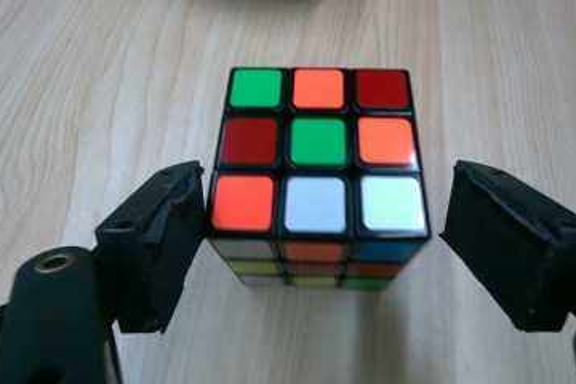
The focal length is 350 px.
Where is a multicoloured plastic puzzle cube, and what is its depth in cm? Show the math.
Location: (317, 212)
Opposite edges: (214, 176), (422, 179)
Span in pixels = √((422 - 214)² + (179 - 176)²) = 208 px
True span ≈ 4.8 cm
Distance = focal length · true span / span in pixels = 350 · 4.8 / 208 = 8.1 cm
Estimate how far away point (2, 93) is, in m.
0.180
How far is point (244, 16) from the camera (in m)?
0.203
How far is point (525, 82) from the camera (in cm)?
17.7
